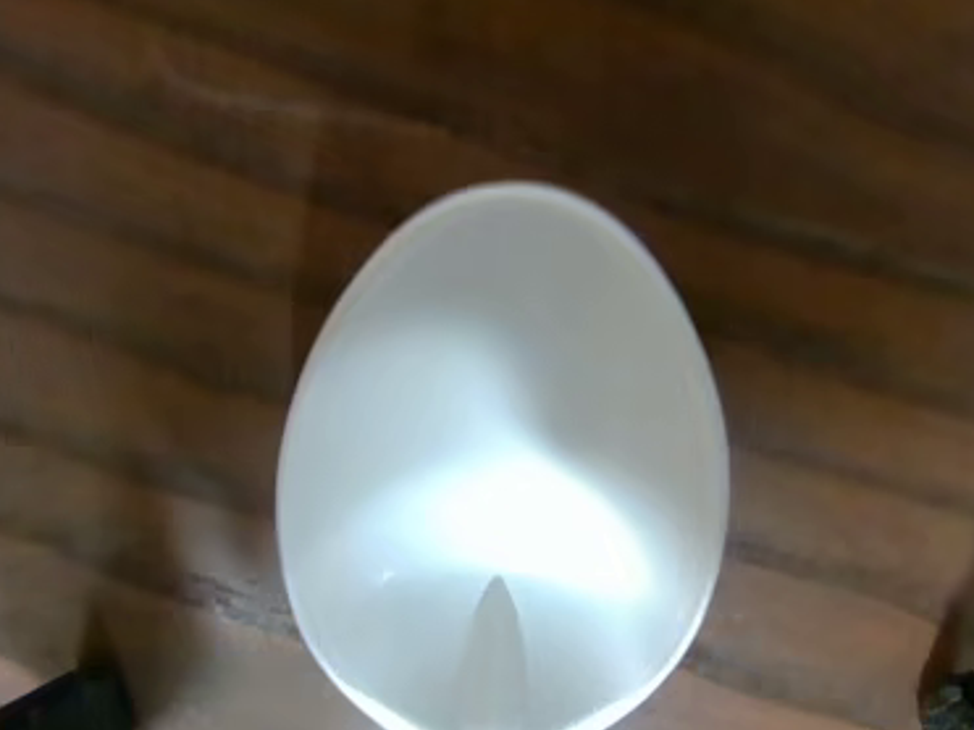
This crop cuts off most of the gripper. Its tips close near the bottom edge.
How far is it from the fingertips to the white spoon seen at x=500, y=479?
1.3 inches
